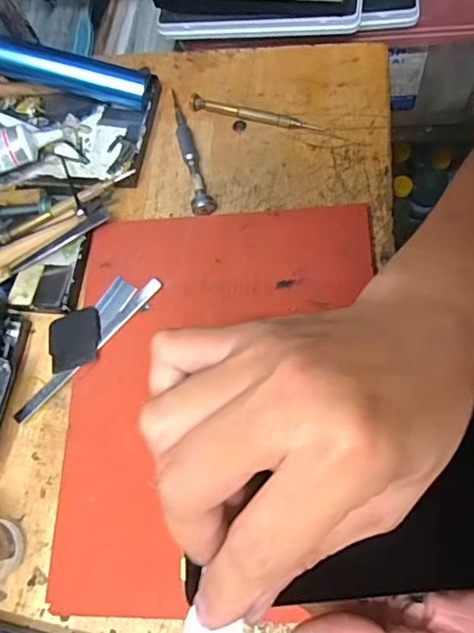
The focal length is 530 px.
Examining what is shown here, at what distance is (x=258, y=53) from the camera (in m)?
0.431

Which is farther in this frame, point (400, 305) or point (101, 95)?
point (101, 95)

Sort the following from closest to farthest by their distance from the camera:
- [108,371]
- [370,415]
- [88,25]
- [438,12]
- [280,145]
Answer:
[370,415], [108,371], [280,145], [438,12], [88,25]

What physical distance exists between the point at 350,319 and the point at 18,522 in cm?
25.2

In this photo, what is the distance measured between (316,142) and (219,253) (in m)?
0.118

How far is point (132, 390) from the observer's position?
35.3 centimetres

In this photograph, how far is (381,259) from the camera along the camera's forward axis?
36.2 centimetres

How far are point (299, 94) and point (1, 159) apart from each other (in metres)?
0.237

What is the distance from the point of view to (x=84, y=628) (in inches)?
12.34

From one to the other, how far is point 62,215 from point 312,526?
29.9 centimetres

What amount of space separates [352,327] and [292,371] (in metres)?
0.042

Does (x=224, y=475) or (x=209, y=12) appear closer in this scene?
(x=224, y=475)

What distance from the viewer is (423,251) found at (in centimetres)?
24.3

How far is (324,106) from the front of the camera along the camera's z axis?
40.6cm

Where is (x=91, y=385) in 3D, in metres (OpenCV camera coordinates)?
(-0.096, 0.045, 0.355)

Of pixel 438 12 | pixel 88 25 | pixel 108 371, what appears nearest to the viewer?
pixel 108 371

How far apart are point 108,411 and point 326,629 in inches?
7.69

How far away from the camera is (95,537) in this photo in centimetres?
32.4

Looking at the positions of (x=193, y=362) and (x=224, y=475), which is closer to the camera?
(x=224, y=475)

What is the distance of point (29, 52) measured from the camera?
0.394 metres

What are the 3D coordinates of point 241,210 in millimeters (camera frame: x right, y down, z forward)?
(3, -79, 389)

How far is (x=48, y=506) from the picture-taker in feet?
1.112

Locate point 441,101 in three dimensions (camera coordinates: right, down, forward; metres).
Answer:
(0.218, -0.228, 0.544)
